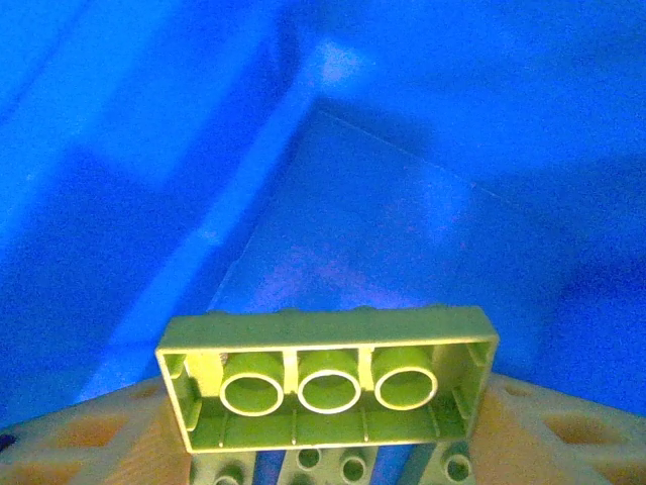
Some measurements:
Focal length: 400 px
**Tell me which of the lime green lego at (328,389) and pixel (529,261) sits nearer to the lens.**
the lime green lego at (328,389)

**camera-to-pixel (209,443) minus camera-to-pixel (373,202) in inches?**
approximately -3.1 inches

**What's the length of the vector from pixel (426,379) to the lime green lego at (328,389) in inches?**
approximately 0.8 inches

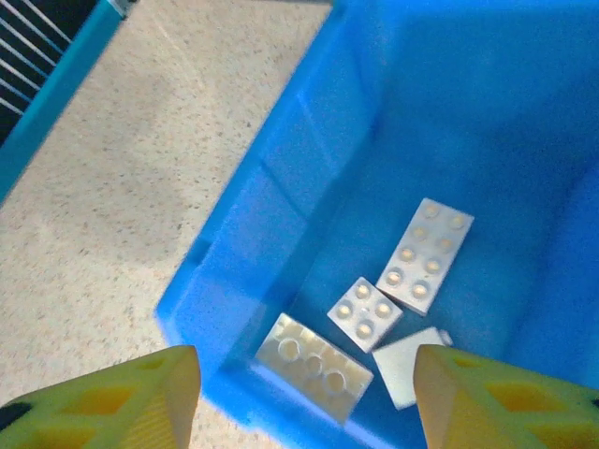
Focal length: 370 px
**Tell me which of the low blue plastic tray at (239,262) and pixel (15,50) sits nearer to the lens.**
the low blue plastic tray at (239,262)

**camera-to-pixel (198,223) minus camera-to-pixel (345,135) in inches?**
approximately 2.7 inches

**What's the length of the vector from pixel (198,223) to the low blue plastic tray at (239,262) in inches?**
approximately 5.3 inches

